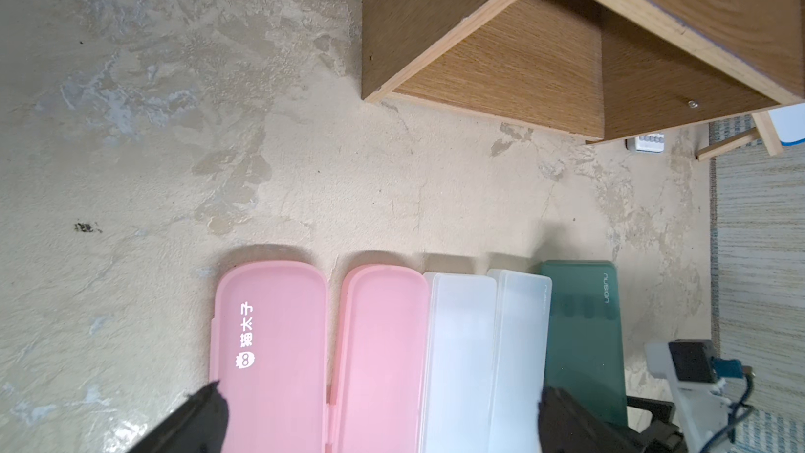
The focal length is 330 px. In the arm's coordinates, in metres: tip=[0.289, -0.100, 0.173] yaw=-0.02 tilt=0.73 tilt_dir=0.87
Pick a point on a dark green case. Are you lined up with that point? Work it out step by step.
Dark green case: at (583, 337)
Where the gripper would land if lowered vertically: (283, 314)
Offset right in the image ≈ 0.304 m
Offset up in the image ≈ -0.049 m
Image right, in the arm's axes = (cos(yaw), sin(yaw)) = (cos(-0.02), sin(-0.02)) = (1.000, -0.020)
Image up, in the arm's axes = (-sin(yaw), cos(yaw)) = (0.020, 1.000)
Move = offset right × image right + offset up × image up = 0.304 × (1.000, -0.020) + (-0.049) × (0.020, 1.000) = (0.303, -0.055) m
New position = tip + move = (0.289, -0.100) + (0.303, -0.055) = (0.592, -0.155) m
Length of the move = √(0.303² + (-0.055)²) = 0.308 m
Lined up (within 0.02 m)? 0.308 ≥ 0.02, so no
